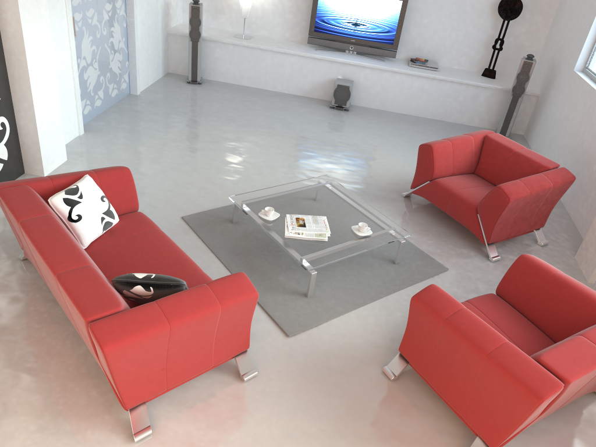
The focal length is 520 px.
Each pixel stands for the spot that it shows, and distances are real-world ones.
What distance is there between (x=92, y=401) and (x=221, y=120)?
14.5 ft

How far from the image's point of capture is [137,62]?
686 centimetres

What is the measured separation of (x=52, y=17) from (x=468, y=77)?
18.1ft

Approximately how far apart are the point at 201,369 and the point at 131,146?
346 cm

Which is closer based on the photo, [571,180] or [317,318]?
[317,318]

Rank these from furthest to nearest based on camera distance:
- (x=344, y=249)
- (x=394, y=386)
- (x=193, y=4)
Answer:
(x=193, y=4) → (x=344, y=249) → (x=394, y=386)

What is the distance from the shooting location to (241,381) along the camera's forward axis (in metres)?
3.18

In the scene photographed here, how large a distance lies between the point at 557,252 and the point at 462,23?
4179 millimetres

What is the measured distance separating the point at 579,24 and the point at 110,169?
589 cm

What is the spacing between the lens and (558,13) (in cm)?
721

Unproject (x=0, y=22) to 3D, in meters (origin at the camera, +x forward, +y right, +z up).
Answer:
(4.22, -2.43, 1.64)

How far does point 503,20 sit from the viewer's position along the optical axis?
7317 mm

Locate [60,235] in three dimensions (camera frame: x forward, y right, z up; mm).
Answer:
(2981, -1373, -69)

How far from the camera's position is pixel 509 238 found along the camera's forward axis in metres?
4.85

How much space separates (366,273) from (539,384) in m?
1.90

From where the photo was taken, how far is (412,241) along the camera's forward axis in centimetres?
479

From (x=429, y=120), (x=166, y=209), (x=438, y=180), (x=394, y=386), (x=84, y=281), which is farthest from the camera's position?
(x=429, y=120)

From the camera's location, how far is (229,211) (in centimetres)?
480

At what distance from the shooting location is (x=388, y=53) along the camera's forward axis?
7.74m

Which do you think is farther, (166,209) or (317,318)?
(166,209)

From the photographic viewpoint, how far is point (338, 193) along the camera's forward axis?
4.78 m

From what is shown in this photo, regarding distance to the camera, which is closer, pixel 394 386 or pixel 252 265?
pixel 394 386

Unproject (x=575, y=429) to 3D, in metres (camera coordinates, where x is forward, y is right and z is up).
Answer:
(3.19, 1.71, -1.27)
